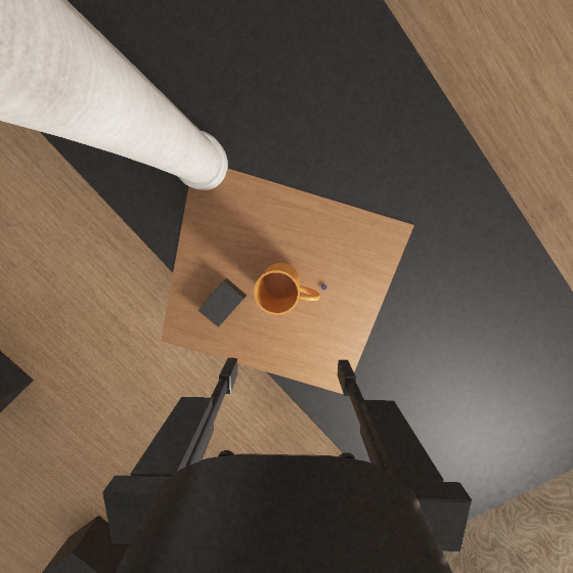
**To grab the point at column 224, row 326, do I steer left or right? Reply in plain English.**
The lateral correction needed for the point at column 224, row 326 is to the left.

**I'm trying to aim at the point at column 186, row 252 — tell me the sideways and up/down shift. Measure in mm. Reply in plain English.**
Pointing the fingers straight at the point at column 186, row 252 calls for a shift of 194 millimetres left and 52 millimetres up.

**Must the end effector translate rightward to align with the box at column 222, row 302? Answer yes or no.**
No.

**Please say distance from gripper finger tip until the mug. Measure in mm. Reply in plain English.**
From the fingertips, the distance to the mug comes to 308 millimetres.

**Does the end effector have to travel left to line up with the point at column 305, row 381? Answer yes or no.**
No.

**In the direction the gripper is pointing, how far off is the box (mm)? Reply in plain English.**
For the fingertips to be even with the box, the arm must advance 291 millimetres.

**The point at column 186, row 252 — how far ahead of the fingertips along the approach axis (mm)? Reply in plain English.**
Measured along the approach axis, the fingertips are short of the point at column 186, row 252 by 318 millimetres.

